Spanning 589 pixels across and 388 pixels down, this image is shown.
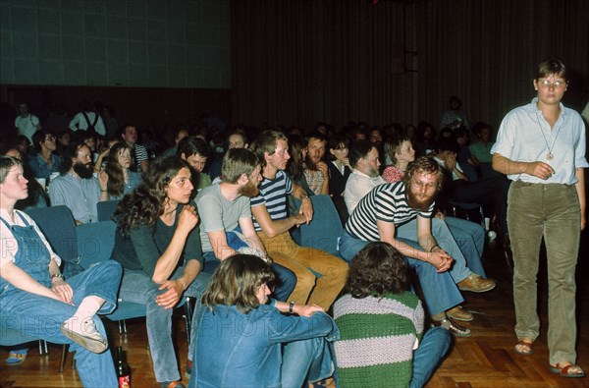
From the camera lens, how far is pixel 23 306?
2.93 meters

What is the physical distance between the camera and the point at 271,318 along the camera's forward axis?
254 cm

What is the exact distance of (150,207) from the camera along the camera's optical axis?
3336 millimetres

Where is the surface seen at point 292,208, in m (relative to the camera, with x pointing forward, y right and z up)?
(4.54, -0.02, -0.10)

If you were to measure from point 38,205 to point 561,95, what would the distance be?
330 centimetres

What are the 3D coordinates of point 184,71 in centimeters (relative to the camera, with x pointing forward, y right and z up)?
(1317, -222, 246)

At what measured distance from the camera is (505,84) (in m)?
10.4

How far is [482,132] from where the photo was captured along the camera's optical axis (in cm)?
871

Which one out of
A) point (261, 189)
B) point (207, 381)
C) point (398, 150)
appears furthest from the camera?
point (398, 150)

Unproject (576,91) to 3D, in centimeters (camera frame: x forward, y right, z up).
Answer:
(895, 385, 139)

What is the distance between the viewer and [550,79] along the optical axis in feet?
10.7

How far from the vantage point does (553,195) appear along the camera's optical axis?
132 inches

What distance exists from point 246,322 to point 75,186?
8.95 feet

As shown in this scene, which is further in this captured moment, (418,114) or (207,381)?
(418,114)

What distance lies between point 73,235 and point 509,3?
8.42 metres

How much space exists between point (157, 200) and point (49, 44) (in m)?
8.94

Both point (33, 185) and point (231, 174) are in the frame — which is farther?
point (33, 185)

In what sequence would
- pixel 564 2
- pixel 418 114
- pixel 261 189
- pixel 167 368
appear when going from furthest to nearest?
pixel 418 114, pixel 564 2, pixel 261 189, pixel 167 368

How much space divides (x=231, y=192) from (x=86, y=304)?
1095 millimetres

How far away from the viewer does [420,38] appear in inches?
454

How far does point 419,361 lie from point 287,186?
5.73 ft

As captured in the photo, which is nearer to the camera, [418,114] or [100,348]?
[100,348]

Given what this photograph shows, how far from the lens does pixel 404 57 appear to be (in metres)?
11.8
